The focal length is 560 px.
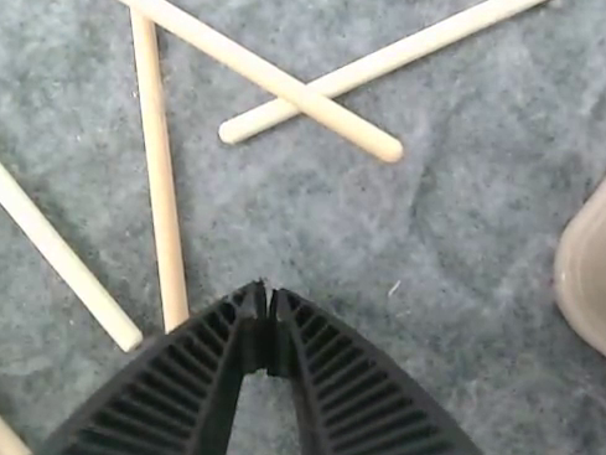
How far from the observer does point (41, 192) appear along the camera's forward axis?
5.60 inches

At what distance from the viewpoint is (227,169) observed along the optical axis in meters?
0.141

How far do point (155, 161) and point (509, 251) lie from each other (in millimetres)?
88

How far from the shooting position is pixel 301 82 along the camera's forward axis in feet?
0.465

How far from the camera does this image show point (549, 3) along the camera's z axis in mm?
140

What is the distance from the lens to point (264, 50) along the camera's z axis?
144mm

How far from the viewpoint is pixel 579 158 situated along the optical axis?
0.446ft

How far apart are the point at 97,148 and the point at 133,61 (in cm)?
2.5

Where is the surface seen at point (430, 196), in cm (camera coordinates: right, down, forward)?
(3.1, -0.8, 13.7)

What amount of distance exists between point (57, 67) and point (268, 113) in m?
0.058

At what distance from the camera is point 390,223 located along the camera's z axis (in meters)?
0.137

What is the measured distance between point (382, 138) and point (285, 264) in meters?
0.039

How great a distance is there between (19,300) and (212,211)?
0.053m

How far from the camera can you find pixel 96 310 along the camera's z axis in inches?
5.33

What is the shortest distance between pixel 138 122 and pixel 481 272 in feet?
0.304

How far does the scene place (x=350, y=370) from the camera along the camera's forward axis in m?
0.100

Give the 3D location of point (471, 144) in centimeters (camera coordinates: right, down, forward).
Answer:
(4.1, -2.0, 13.8)

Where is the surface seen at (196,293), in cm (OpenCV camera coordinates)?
(-2.6, 1.6, 13.8)
